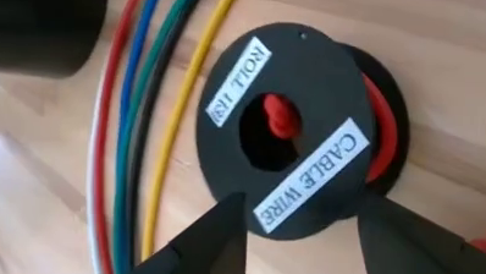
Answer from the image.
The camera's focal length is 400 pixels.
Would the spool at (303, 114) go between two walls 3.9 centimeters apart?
No.
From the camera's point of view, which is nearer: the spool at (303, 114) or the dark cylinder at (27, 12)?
That's the spool.
